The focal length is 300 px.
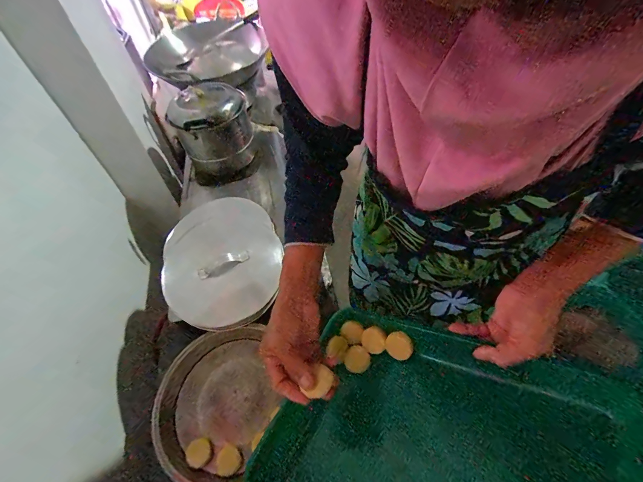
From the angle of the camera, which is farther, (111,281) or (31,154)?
(111,281)

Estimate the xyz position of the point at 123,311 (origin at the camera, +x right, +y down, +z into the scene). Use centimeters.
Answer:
(-74.3, 26.6, 112.3)

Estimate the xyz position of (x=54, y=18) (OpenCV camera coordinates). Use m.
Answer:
(-0.536, -0.448, 0.602)

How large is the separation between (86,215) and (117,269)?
0.868 ft

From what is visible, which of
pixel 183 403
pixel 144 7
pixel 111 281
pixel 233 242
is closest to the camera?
pixel 183 403

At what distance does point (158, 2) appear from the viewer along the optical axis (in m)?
1.842

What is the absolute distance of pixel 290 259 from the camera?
0.415 metres

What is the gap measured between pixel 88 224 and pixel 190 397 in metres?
0.733

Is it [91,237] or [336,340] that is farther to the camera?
[91,237]

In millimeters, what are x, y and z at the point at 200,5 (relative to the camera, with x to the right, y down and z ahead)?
(-781, -1518, 1931)

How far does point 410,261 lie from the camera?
1.824 ft

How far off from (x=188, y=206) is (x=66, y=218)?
334 millimetres

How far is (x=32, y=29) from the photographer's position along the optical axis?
52.9 cm

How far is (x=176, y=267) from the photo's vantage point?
0.617 meters

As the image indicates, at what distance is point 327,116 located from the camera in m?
0.263

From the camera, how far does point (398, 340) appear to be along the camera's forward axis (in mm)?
434

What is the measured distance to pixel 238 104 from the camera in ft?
2.789

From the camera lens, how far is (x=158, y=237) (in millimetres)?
1171

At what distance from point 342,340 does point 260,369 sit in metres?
0.212

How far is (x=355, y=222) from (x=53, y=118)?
0.786m

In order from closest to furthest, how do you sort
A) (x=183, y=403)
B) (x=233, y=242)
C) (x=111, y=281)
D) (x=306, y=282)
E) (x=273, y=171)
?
(x=306, y=282)
(x=183, y=403)
(x=233, y=242)
(x=273, y=171)
(x=111, y=281)

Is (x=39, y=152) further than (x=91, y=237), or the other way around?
(x=91, y=237)
